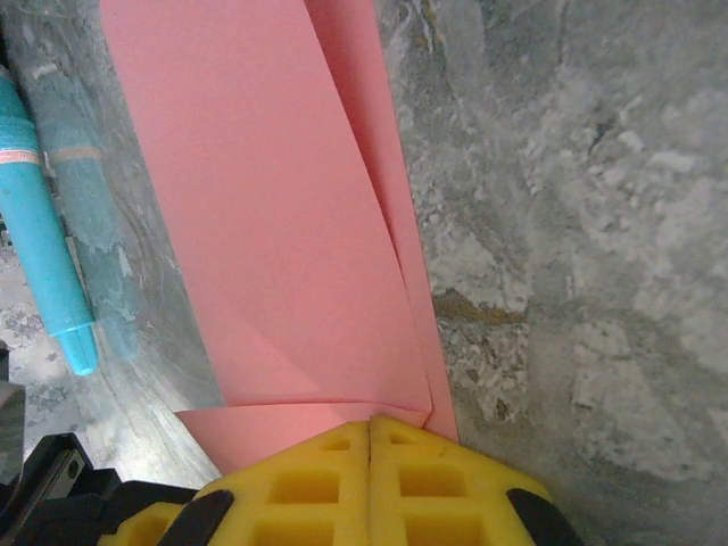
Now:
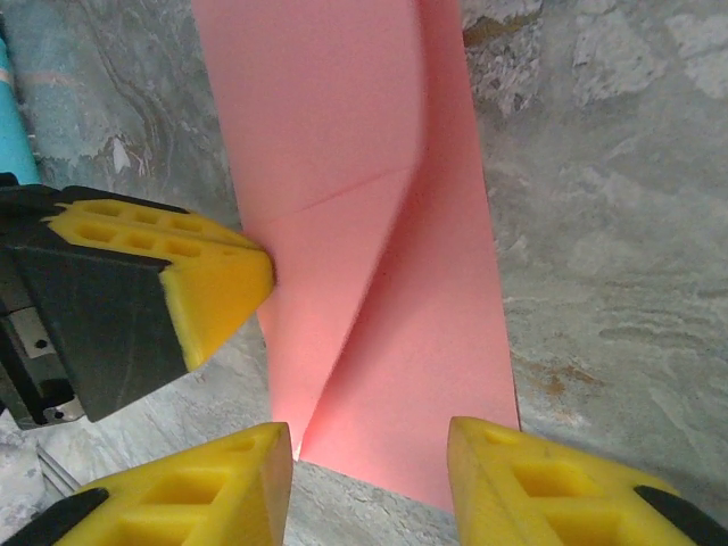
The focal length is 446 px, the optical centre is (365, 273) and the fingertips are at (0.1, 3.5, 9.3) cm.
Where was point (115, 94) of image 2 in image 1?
[114, 205]
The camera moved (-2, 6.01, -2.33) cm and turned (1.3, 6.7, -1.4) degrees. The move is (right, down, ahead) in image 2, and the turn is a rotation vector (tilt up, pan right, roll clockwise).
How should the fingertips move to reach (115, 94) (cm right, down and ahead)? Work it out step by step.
Same point in image 1: (114, 205)
Lens distortion: small
Corrected for the turn = (114, 205) rotated by (-1.3, -6.7, 1.4) degrees = (43, 203)
Parallax in y = 203 − 94 = 109 px
Pixels from centre = 203 − 273 = -70 px
Depth = (focal length × move down − pixels from centre × move ahead) / parallax = (446 × 6.01 − (-70) × (-2.33)) / 109 = (2680.46 − 163.1) / 109 = 2517.36 / 109 = 23.1 cm
Right of the camera ≈ -13.1 cm
Down from the camera ≈ -9.4 cm
Offset = (right, down, depth) − fingertips = (-13.1, -9.4, 23.1) − (0.1, 3.5, 9.3) = (-13.2, -12.9, 13.8) cm
Between the fingers? no
